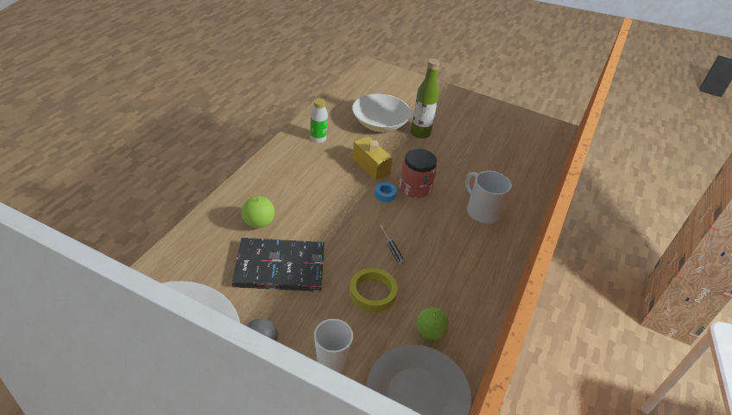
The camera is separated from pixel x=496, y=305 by 1.2 m.
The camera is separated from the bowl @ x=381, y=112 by 1.7 m.
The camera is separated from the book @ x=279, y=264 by 1.2 m.
